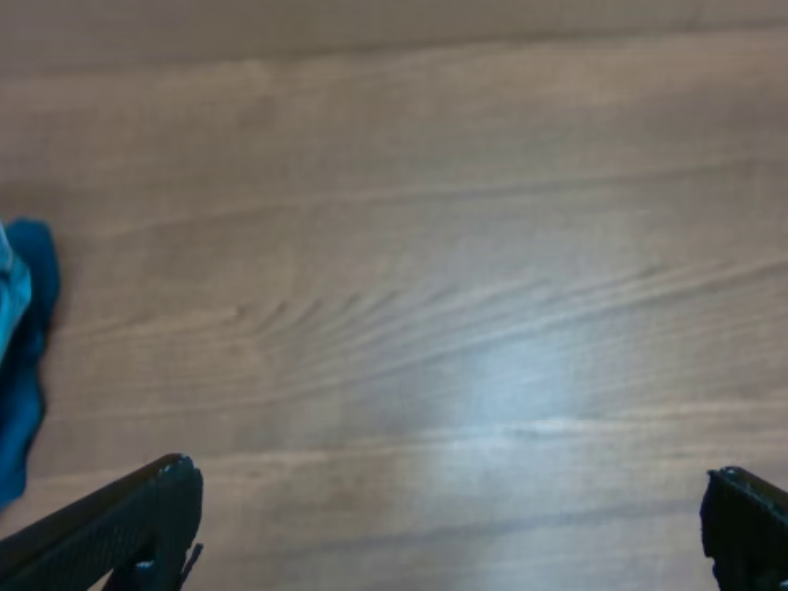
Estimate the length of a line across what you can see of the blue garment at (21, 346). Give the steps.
Physical size ≈ 22.6 cm
Edges: (2, 508), (36, 221)
Size in the image = √((36 - 2)² + (508 - 221)²) = 289 px
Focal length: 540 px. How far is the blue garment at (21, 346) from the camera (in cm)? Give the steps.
Depth = focal length · physical size / size in the image = 540 · 22.6 / 289 = 42.2 cm
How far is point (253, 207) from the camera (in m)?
0.477
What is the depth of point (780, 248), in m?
0.485
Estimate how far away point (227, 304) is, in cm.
45.1
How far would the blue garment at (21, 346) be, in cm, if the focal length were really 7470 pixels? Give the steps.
Depth = focal length · physical size / size in the image = 7470 · 22.6 / 289 = 584.2 cm
